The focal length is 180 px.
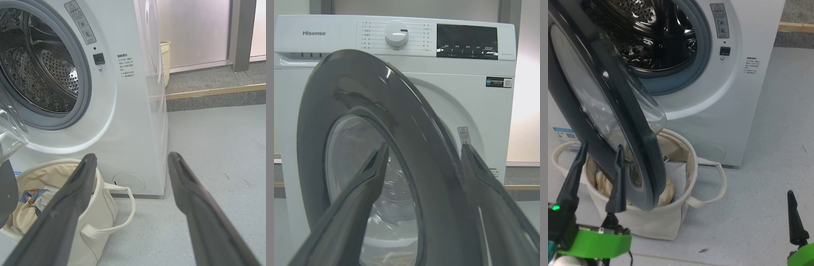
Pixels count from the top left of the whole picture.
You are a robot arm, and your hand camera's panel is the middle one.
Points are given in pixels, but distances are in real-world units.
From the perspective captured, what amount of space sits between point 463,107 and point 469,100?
0.078 ft

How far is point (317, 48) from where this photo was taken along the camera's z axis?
0.42 m

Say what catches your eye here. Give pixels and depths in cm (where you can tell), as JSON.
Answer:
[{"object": "washer", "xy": [483, 111], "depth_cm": 44.3}, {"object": "door", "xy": [372, 85]}]

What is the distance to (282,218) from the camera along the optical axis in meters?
1.09

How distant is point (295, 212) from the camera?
0.50m

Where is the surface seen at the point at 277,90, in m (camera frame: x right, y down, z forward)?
(-0.291, -0.096, 0.437)

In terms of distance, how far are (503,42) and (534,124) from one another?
4.183 ft

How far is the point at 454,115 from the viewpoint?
0.46 m

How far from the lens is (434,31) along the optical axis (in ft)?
1.29

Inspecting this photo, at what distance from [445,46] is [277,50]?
1.219ft

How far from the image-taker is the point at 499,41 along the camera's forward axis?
383 millimetres

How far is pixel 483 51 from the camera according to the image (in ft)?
1.29

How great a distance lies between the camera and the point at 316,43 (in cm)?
41.6

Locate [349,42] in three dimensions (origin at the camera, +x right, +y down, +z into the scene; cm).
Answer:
(-12.6, -19.8, 41.0)

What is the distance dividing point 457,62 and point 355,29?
240mm
